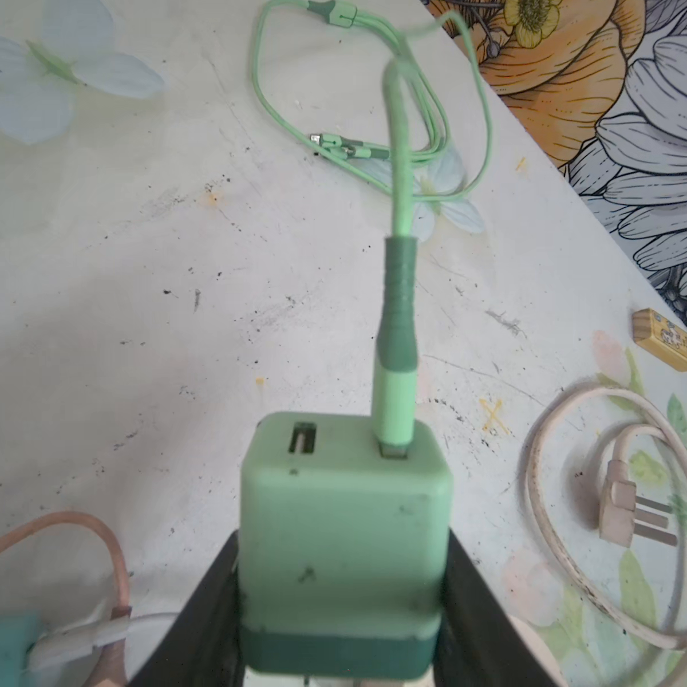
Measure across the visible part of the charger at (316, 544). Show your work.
Real size ≈ 4.0 cm
Opposite edges: (237, 540), (447, 552)
Size in pixels = √((447 - 237)² + (552 - 540)²) = 210 px
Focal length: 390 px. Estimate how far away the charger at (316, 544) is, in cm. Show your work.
Distance from the camera = focal length × real size / size in pixels = 390 × 4.0 / 210 = 7.4 cm
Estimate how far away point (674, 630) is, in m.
0.25
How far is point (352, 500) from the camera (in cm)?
7.0
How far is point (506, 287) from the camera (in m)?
0.29
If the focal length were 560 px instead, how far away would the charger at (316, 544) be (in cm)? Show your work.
Distance from the camera = focal length × real size / size in pixels = 560 × 4.0 / 210 = 10.7 cm
